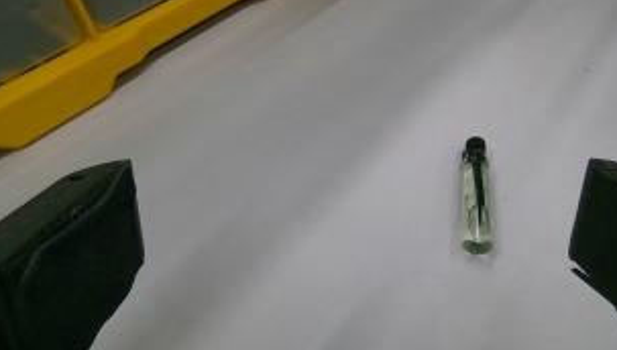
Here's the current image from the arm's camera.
Going by depth from the camera, is the surface at (92, 212) the nearer one relative to the vial at pixel (473, 196)? Write 1 for yes and 0 for no. 1
Could you tell me how far apart the vial at pixel (473, 196) and the surface at (92, 212) really are? (in millimetres) 133
Could you estimate how far the surface at (245, 245) is from the camera? (in millimetres) 167
What is the true 3D distance from the surface at (328, 296) to the surface at (449, 200)? (in millimetres) 61
